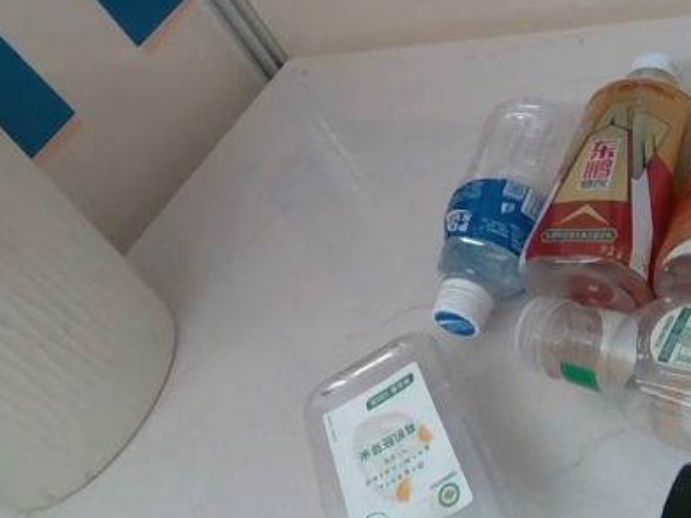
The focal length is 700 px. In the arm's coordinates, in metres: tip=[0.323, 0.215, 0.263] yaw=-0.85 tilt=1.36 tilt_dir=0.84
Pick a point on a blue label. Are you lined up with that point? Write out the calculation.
Blue label: pixel (497, 212)
Going straight down, the gripper lands: below the image
Gap right in the image: about 0.005 m
Gap up in the image: about 0.265 m
Image right, in the arm's axes = (cos(yaw), sin(yaw)) = (cos(-0.85), sin(-0.85)) = (0.660, -0.751)
Image up, in the arm's axes = (-sin(yaw), cos(yaw)) = (0.751, 0.660)
Move = gap right * image right + gap up * image up = 0.005 * (0.660, -0.751) + 0.265 * (0.751, 0.660) = (0.202, 0.171) m
Goal = tip + move = (0.323, 0.215) + (0.202, 0.171) = (0.525, 0.386) m
Distance to move = sqrt(0.202^2 + 0.171^2) = 0.265 m
Lined up (within 0.02 m)? 0.265 >= 0.02, so no
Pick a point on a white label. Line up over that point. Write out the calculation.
White label: pixel (402, 481)
Going straight down, the gripper lands: below the image
Gap right in the image: about -0.075 m
Gap up in the image: about 0.124 m
Image right, in the arm's axes = (cos(yaw), sin(yaw)) = (cos(-0.85), sin(-0.85)) = (0.660, -0.751)
Image up, in the arm's axes = (-sin(yaw), cos(yaw)) = (0.751, 0.660)
Move = gap right * image right + gap up * image up = -0.075 * (0.660, -0.751) + 0.124 * (0.751, 0.660) = (0.044, 0.138) m
Goal = tip + move = (0.323, 0.215) + (0.044, 0.138) = (0.367, 0.353) m
Distance to move = sqrt(0.044^2 + 0.138^2) = 0.145 m
Lined up already (within 0.02 m)? 0.145 >= 0.02, so no
